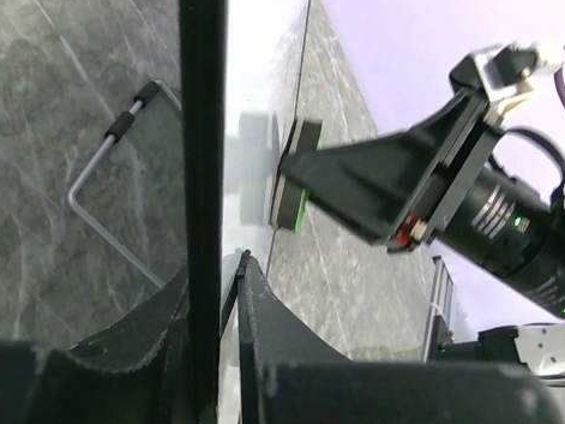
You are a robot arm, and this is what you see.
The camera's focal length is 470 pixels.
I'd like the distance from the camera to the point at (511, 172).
35.5 in.
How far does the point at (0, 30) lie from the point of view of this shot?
10.2 in.
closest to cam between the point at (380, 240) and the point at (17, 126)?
The point at (17, 126).
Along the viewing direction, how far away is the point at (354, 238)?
25.0 in.
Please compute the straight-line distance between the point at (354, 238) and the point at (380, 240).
12.9 in.
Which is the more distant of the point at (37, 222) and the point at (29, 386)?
The point at (37, 222).
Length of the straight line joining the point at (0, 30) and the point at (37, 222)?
4.6 in.
